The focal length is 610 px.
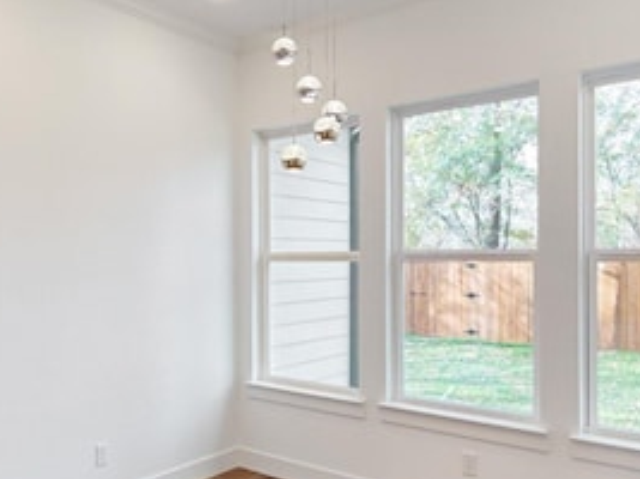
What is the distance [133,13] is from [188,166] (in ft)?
3.07

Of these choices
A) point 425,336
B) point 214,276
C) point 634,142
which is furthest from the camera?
point 214,276

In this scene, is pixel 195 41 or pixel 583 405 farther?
pixel 195 41

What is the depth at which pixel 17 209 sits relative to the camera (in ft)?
10.1

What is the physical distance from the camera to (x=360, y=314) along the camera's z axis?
11.9 feet

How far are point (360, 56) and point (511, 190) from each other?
1.23 meters

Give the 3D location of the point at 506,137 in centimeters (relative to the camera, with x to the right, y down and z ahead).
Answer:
(100, -53, 321)

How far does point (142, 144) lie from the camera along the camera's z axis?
3.67m

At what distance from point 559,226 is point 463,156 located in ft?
2.33

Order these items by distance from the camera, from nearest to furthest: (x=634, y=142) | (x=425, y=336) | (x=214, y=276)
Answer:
(x=634, y=142) < (x=425, y=336) < (x=214, y=276)

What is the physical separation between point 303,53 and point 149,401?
234cm

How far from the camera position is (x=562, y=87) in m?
2.91

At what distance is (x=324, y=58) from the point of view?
151 inches

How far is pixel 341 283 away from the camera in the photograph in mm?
3933

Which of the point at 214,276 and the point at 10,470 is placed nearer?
the point at 10,470

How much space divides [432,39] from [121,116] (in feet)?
5.93

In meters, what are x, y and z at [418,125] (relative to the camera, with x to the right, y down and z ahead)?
(0.59, -0.66, 3.56)

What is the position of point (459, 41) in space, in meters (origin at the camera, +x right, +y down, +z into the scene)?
(0.76, -1.05, 3.28)

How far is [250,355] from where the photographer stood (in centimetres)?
419

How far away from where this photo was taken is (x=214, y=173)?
414 centimetres

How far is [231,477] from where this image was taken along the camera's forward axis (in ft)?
13.0

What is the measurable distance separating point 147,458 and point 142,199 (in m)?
1.53

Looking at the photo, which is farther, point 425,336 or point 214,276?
point 214,276
